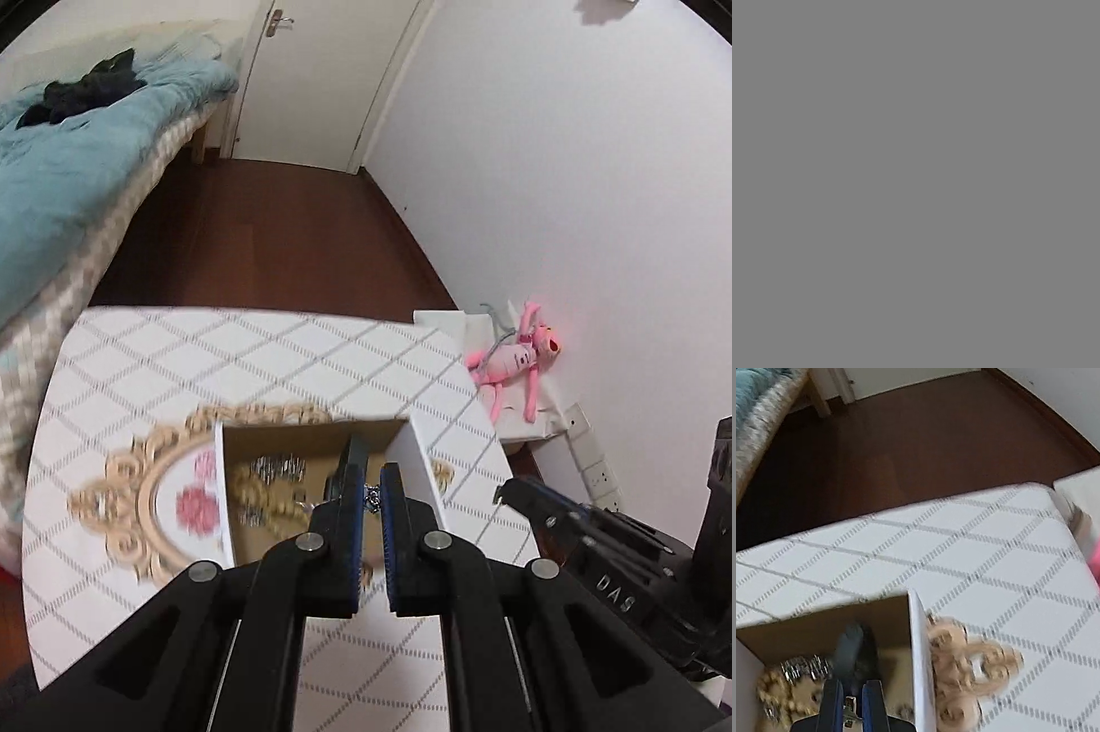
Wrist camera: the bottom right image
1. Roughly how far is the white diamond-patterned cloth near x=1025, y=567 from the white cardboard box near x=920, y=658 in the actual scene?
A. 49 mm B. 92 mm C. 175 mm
C
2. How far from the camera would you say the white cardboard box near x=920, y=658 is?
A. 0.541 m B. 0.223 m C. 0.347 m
B
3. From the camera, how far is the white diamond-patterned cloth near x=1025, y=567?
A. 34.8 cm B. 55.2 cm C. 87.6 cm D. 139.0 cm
A
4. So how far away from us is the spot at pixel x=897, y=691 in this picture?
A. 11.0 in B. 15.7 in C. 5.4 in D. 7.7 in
A
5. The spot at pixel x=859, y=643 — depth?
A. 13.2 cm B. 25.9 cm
B
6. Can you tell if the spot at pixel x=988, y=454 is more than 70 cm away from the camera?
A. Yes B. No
A
